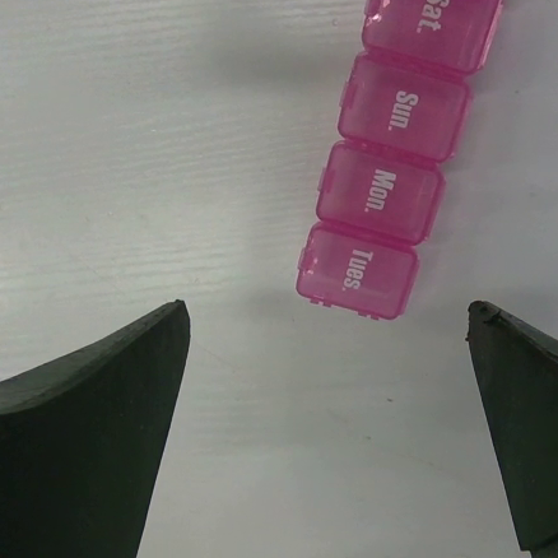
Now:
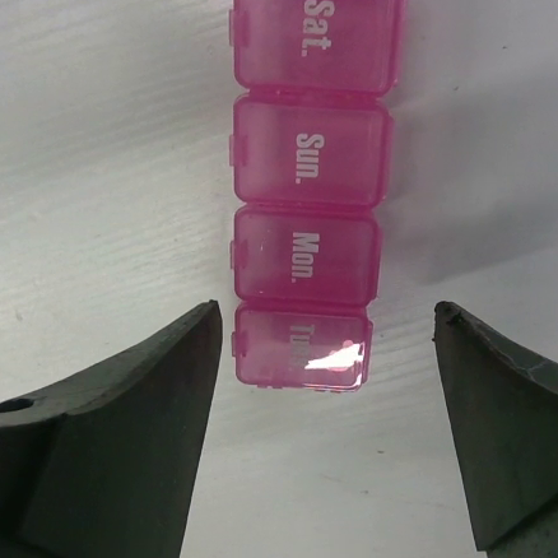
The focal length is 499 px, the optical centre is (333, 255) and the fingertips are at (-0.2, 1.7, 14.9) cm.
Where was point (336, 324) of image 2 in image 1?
[391, 255]
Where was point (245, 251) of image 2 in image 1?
[332, 178]
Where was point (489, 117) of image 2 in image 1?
[538, 121]
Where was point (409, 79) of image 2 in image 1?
[486, 77]
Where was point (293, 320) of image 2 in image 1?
[357, 245]
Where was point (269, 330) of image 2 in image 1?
[334, 250]
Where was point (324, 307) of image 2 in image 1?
[385, 238]
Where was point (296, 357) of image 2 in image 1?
[350, 279]
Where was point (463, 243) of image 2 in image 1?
[496, 221]
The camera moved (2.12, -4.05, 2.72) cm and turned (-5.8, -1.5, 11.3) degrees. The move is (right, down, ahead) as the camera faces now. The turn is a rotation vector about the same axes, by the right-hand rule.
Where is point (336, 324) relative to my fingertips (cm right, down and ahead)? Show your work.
Same point in image 1: (391, 255)
Lens distortion: small
With the camera's turn undone = (391, 255) rotated by (5.8, 1.5, -11.3) degrees = (398, 192)
Disparity in y = 192 − 324 = -132 px
Pixels from centre = 192 − 255 = -63 px
Depth = (focal length × move down − pixels from centre × move ahead) / disparity = (499 × (-4.05) − (-63) × 2.72) / (-132) = (-2020.95 − (-171.36)) / (-132) = -1849.59 / (-132) = 14.0 cm
Right of the camera = (x − centre x) × depth / focal length = (336 − 333) × 14.0 / 499 = 0.1 cm
Down from the camera = (y − centre y) × depth / focal length = (324 − 255) × 14.0 / 499 = 1.9 cm
Offset = (right, down, depth) − fingertips = (0.1, 1.9, 14.0) − (-0.2, 1.7, 14.9) = (0.3, 0.2, -0.9) cm
Between the fingers? yes
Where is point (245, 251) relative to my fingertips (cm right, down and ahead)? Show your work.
Same point in image 1: (332, 178)
Lens distortion: small
With the camera's turn undone = (332, 178) rotated by (5.8, 1.5, -11.3) degrees = (325, 126)
Disparity in y = 126 − 251 = -125 px
Pixels from centre = 126 − 255 = -129 px
Depth = (focal length × move down − pixels from centre × move ahead) / disparity = (499 × (-4.05) − (-129) × 2.72) / (-125) = (-2020.95 − (-350.88)) / (-125) = -1670.07 / (-125) = 13.4 cm
Right of the camera = (x − centre x) × depth / focal length = (245 − 333) × 13.4 / 499 = -2.4 cm
Down from the camera = (y − centre y) × depth / focal length = (251 − 255) × 13.4 / 499 = -0.1 cm
Offset = (right, down, depth) − fingertips = (-2.4, -0.1, 13.4) − (-0.2, 1.7, 14.9) = (-2.2, -1.8, -1.5) cm
Between the fingers? no
